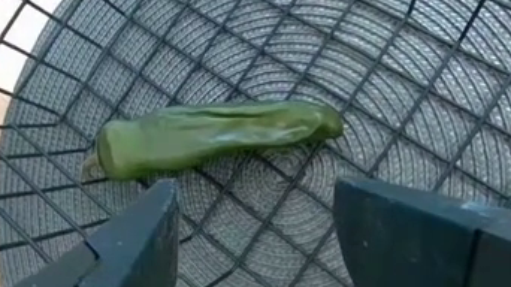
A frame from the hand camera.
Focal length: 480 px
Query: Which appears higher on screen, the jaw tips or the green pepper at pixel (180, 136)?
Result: the green pepper at pixel (180, 136)
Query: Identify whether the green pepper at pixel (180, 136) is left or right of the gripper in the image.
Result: left
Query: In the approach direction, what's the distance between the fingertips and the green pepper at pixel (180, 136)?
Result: 5 in
